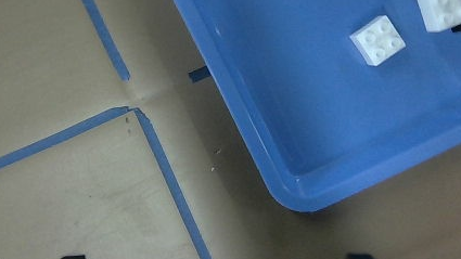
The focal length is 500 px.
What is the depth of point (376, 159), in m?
0.466
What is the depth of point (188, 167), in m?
0.484
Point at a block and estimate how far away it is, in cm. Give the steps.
Position in the image: (376, 40)
Edges: (360, 52), (395, 29)
Size in the image = sqrt((395 - 360)^2 + (52 - 29)^2) = 42 px
True size ≈ 3.6 cm
Depth = focal length * true size / size in the image = 500 * 3.6 / 42 = 42.9 cm
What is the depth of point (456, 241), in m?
0.481
